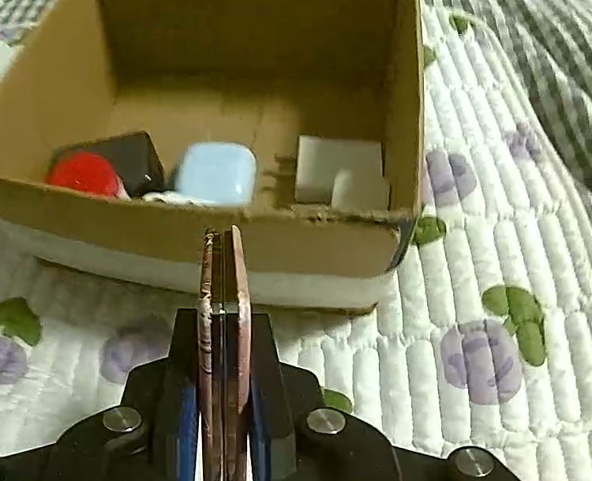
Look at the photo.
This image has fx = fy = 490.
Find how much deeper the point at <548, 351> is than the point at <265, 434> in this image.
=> around 15.8 centimeters
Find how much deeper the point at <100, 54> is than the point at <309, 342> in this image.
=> around 5.6 centimeters
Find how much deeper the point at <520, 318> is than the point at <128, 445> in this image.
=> around 17.7 centimeters
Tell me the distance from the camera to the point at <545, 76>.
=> around 33.5 centimeters
